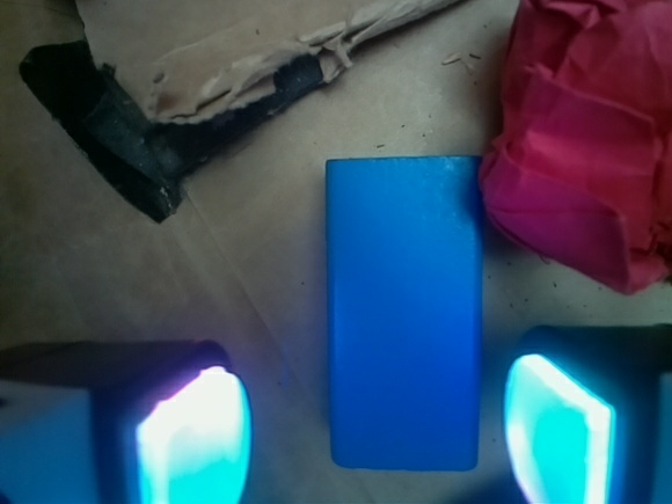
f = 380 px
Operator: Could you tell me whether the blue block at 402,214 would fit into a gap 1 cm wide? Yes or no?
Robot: No.
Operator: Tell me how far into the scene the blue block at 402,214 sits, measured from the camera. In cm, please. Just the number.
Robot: 7.4
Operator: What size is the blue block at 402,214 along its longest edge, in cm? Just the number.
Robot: 6.3
